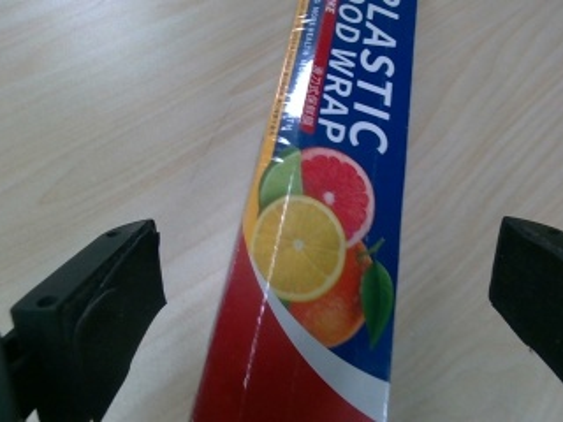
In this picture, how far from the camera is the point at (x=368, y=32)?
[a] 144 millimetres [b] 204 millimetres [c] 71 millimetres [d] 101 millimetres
[a] 144 millimetres
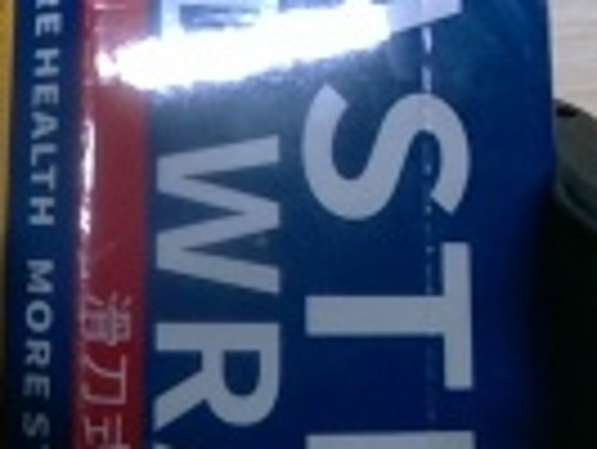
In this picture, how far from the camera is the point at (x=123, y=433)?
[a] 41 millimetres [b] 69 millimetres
[b] 69 millimetres
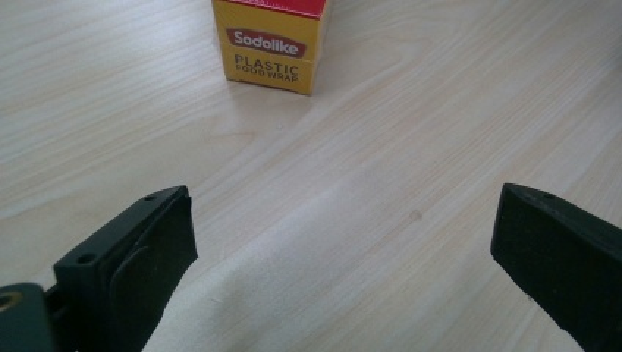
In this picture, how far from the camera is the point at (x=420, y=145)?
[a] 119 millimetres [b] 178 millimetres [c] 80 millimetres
[b] 178 millimetres
